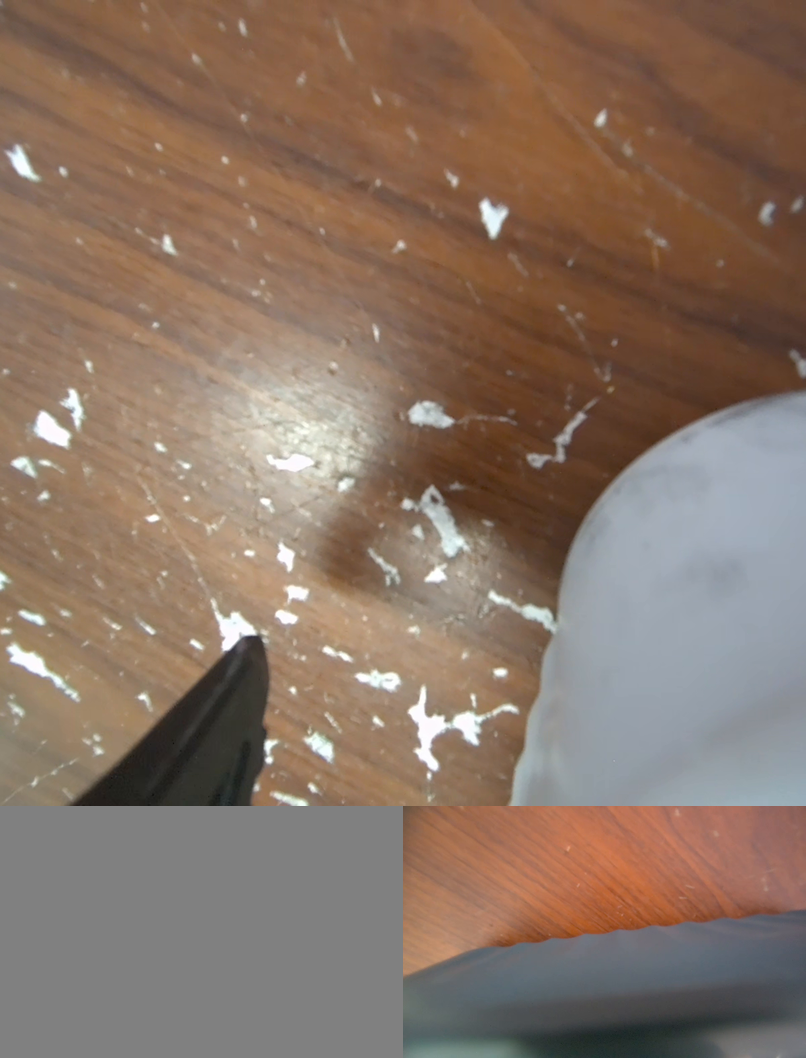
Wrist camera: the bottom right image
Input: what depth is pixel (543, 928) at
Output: Roughly 3 in.
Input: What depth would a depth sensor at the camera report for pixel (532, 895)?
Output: Roughly 3 in.
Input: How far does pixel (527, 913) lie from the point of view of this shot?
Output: Roughly 3 in.
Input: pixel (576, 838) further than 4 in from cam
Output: No.
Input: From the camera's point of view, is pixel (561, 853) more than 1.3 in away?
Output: Yes.
